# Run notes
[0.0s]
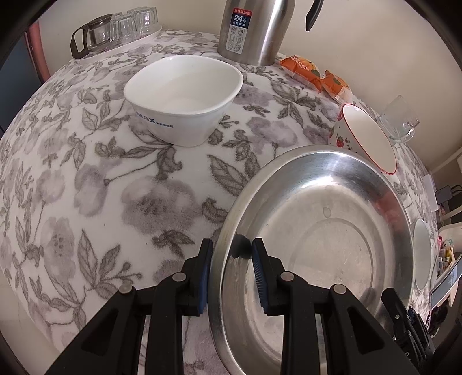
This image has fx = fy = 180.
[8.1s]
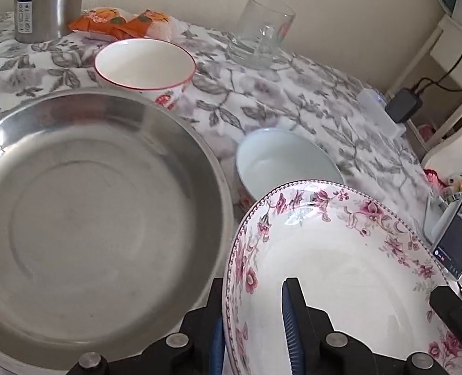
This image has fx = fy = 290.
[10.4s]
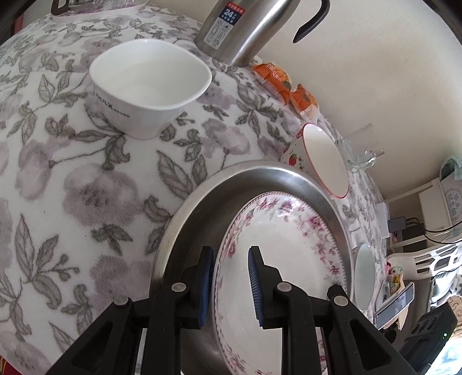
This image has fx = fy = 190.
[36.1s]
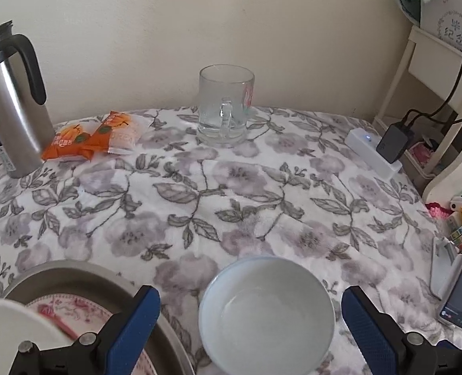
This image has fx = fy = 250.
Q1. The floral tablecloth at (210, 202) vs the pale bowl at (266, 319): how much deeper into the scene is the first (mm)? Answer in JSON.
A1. {"estimate_mm": 99}

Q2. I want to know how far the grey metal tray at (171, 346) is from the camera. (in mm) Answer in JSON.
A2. {"estimate_mm": 146}

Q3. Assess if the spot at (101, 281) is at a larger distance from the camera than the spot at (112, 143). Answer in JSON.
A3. {"estimate": false}

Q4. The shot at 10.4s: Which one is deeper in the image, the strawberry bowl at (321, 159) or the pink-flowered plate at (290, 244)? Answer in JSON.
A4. {"estimate": "strawberry bowl"}

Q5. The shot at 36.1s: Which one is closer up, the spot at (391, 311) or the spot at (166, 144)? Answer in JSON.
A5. {"estimate": "spot at (391, 311)"}

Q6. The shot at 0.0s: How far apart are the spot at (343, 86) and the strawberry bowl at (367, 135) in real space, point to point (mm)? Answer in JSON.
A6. {"estimate_mm": 137}

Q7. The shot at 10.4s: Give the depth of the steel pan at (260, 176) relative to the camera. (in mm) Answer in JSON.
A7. {"estimate_mm": 160}

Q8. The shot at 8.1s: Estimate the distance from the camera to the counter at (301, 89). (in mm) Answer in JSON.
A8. {"estimate_mm": 468}

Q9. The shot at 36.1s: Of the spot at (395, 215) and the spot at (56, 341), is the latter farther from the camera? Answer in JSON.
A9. {"estimate": false}

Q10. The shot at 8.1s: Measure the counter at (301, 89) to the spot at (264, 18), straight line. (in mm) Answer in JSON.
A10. {"estimate_mm": 143}

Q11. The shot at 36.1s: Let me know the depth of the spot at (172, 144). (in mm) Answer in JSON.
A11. {"estimate_mm": 386}

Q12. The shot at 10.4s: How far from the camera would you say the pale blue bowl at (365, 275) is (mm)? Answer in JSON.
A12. {"estimate_mm": 254}

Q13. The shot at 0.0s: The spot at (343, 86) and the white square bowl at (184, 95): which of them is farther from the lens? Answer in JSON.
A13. {"estimate": "spot at (343, 86)"}

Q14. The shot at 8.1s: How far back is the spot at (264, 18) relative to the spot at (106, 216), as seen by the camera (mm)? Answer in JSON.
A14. {"estimate_mm": 178}

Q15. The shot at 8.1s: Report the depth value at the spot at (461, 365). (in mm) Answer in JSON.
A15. {"estimate_mm": 109}

